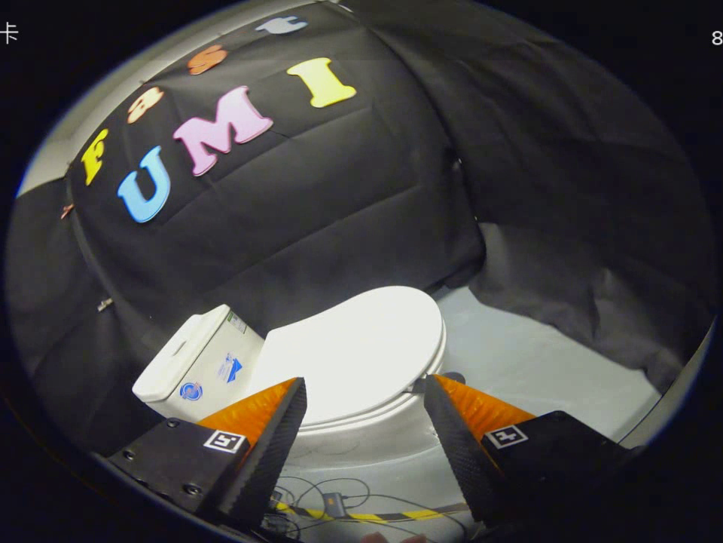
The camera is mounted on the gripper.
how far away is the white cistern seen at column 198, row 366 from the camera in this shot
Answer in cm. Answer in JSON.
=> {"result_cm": 39.1}
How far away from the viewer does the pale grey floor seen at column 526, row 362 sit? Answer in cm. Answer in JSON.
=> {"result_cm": 61.1}
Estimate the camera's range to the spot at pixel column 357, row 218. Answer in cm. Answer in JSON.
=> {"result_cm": 91.9}
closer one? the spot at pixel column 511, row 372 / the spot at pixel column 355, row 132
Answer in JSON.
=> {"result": "spot at pixel column 511, row 372"}
